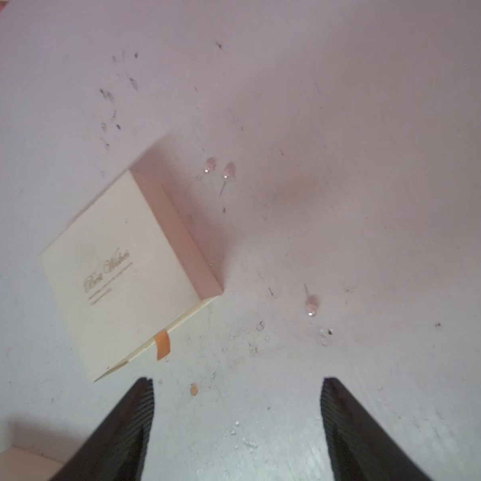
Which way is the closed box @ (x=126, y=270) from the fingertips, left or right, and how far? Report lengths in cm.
left by 7.0 centimetres
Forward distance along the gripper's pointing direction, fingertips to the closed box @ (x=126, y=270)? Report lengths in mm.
80 millimetres
